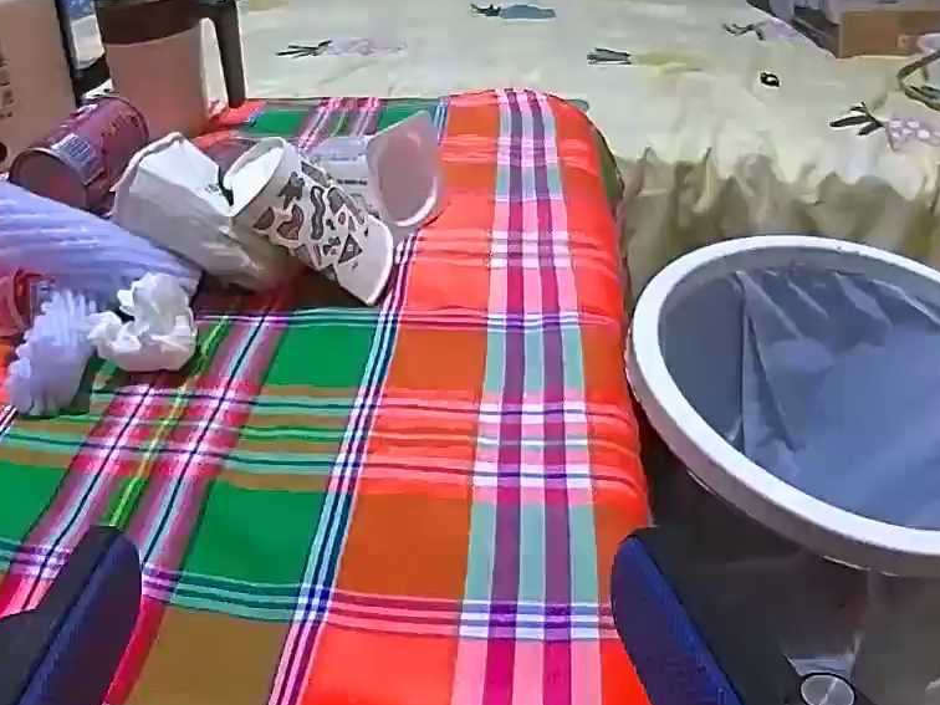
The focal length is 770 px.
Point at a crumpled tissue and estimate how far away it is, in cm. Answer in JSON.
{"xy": [147, 322], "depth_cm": 32.4}
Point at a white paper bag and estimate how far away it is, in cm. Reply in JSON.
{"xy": [172, 198], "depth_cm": 35.5}
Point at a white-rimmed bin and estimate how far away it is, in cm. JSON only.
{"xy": [862, 391], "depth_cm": 39.5}
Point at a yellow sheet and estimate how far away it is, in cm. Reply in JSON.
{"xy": [762, 105], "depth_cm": 81.4}
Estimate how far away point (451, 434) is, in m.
0.295
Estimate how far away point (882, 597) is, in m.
0.225
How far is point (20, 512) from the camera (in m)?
0.272
